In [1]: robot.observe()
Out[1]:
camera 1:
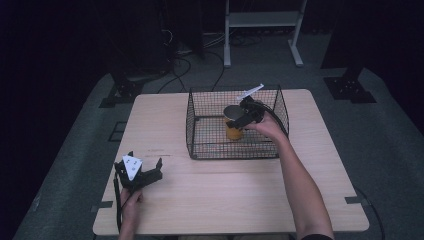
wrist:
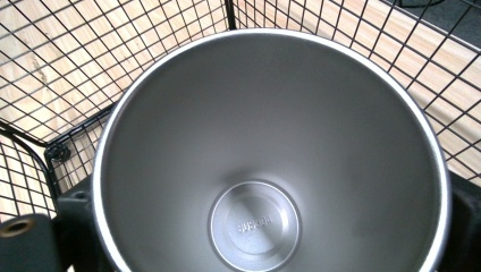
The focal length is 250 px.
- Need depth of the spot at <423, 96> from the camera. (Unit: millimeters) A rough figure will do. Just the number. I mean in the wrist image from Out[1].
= 202
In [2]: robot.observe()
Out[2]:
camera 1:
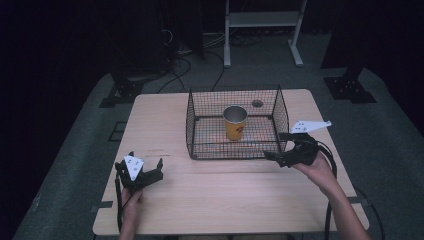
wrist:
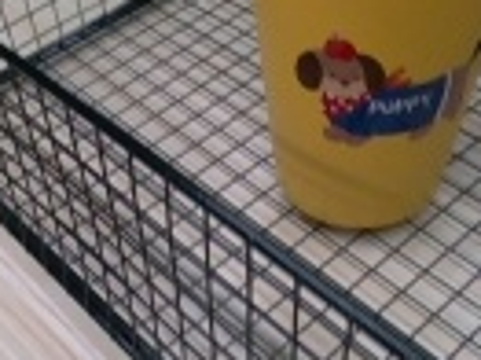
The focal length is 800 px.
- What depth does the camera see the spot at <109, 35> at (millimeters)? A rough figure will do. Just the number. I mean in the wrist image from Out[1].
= 278
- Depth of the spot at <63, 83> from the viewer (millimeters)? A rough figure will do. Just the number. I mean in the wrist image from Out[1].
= 250
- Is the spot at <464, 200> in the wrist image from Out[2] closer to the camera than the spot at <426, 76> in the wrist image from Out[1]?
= nope
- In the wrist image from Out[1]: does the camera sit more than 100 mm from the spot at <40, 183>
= yep
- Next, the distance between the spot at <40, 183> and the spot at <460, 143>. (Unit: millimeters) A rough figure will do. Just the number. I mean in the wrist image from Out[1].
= 321
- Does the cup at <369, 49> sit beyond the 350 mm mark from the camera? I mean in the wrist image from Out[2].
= nope
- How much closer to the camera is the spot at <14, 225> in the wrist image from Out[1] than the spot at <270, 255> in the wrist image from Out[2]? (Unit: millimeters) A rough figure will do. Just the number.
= 109
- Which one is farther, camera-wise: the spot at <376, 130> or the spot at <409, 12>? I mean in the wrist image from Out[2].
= spot at <376, 130>
